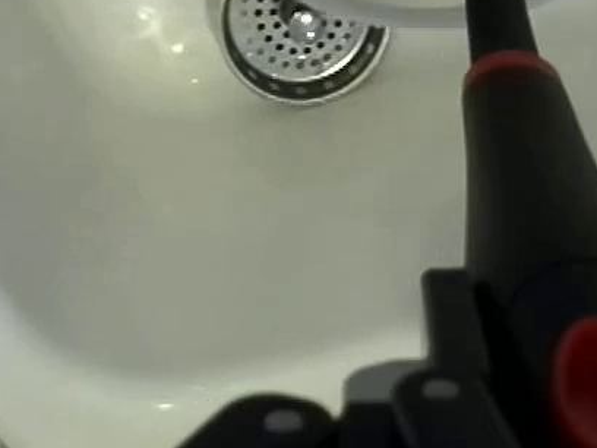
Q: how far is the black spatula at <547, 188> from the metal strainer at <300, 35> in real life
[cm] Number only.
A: 34.8
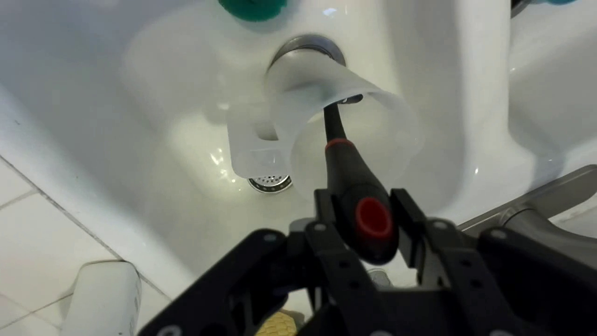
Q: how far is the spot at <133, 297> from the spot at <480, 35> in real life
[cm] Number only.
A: 41.0
